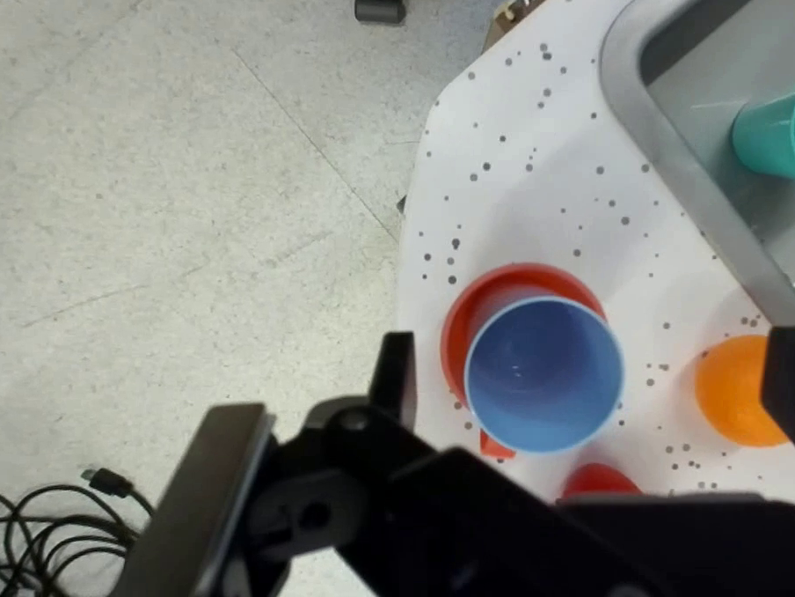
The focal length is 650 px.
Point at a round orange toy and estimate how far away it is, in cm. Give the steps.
Location: (735, 393)
Opposite edges: (725, 340), (747, 445)
Span in the image = √((747 - 725)² + (445 - 340)²) = 107 px
True span ≈ 4.0 cm
Distance from the camera = focal length × true span / span in the image = 650 × 4.0 / 107 = 24.3 cm
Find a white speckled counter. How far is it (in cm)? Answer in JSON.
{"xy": [536, 183], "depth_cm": 25.7}
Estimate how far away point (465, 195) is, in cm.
25.7
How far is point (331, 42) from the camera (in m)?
0.76
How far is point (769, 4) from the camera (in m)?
0.32
